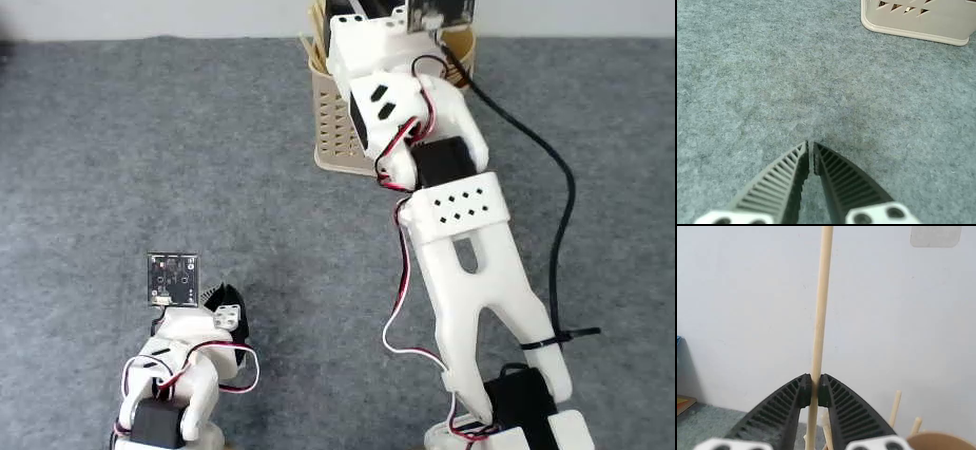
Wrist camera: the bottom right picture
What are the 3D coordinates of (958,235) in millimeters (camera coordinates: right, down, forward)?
(156, -117, 246)

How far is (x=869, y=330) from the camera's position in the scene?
1.069 feet

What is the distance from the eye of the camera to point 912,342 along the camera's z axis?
1.041 ft

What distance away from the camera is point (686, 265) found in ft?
1.190

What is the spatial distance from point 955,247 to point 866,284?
0.112m

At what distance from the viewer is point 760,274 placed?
33.0 cm

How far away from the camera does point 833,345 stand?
35.8cm

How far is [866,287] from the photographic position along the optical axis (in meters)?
0.299

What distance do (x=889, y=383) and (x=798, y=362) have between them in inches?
6.52

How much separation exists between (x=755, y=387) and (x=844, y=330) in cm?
25.4

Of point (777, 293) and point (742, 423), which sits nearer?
point (742, 423)

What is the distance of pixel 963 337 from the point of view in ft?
0.977

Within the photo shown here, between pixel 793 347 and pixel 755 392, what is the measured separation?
0.170 metres

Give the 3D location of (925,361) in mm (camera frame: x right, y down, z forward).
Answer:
(154, 38, 326)

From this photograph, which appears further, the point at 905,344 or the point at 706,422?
the point at 706,422

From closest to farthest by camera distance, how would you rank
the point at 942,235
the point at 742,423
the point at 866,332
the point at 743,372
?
the point at 742,423 < the point at 942,235 < the point at 866,332 < the point at 743,372

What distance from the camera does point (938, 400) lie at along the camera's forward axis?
351 millimetres

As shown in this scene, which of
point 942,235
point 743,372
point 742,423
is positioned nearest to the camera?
point 742,423

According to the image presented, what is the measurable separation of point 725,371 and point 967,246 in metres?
0.479

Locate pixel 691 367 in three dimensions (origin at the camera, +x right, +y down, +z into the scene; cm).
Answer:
(-30.1, 7.1, 48.4)

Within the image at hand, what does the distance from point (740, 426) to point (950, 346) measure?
312 mm

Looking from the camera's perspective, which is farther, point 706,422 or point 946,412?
point 706,422

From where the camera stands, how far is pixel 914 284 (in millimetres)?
282
